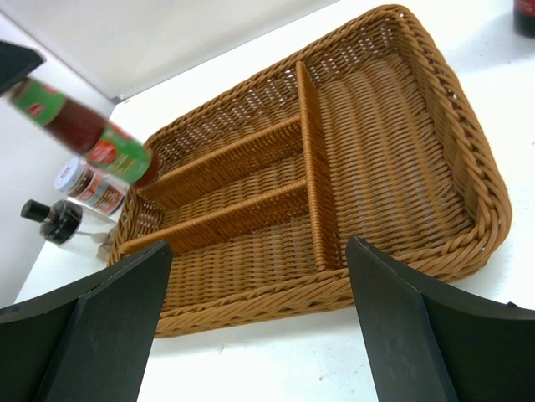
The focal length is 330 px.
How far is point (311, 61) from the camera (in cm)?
38.3
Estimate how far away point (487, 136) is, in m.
0.28
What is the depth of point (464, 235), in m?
0.20
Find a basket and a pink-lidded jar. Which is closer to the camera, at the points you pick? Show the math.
Basket: pixel (354, 138), depth ≈ 34.7 cm
Pink-lidded jar: pixel (77, 180), depth ≈ 51.6 cm
Comparison: 34.7 < 51.6
Closer: basket
